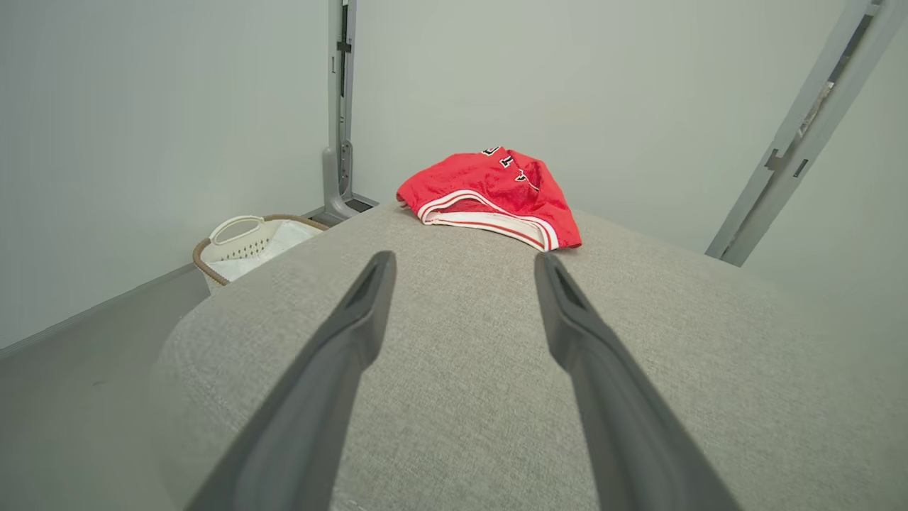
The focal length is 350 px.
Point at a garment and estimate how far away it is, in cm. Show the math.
Pixel: (492, 194)
Opposite edges: (415, 174), (569, 209)
Size in the image = √((569 − 415)² + (209 − 174)²) = 158 px
Physical size ≈ 21.0 cm
Depth = focal length × physical size ÷ size in the image = 350 × 21.0 ÷ 158 = 46.5 cm
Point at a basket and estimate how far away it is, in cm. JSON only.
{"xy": [245, 245], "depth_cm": 72.7}
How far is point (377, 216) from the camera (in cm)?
42.4
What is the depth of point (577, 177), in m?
0.795
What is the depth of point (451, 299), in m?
0.304
